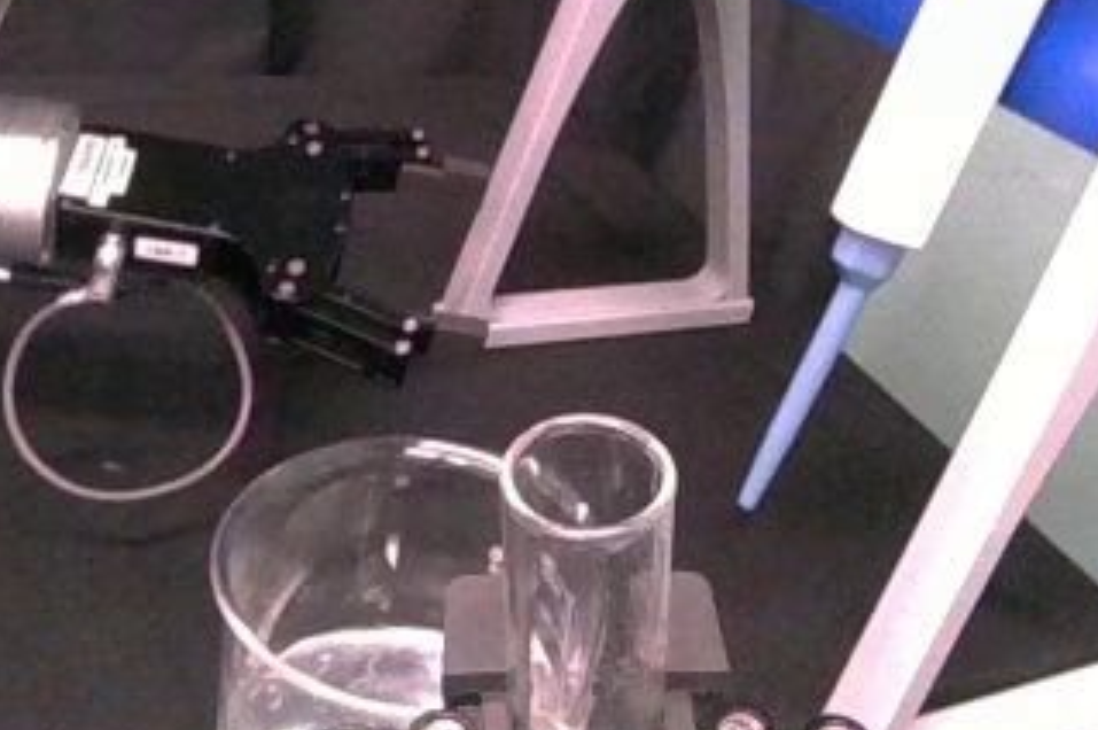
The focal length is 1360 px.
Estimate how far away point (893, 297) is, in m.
1.082
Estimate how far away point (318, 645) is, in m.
0.349
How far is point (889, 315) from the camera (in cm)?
109.0
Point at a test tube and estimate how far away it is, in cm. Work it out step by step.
Pixel: (590, 483)
Opposite edges: (511, 652), (666, 652)
Apparent size = 666 - 511 = 155 px
Physical size ≈ 1.6 cm
Depth = focal length × physical size / apparent size = 1360 × 1.6 / 155 = 14.0 cm
